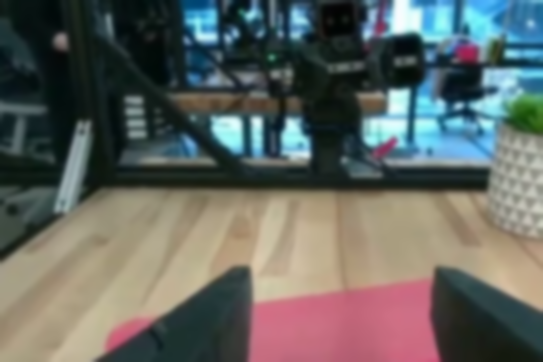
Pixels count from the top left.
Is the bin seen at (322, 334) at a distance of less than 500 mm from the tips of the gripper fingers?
Yes.
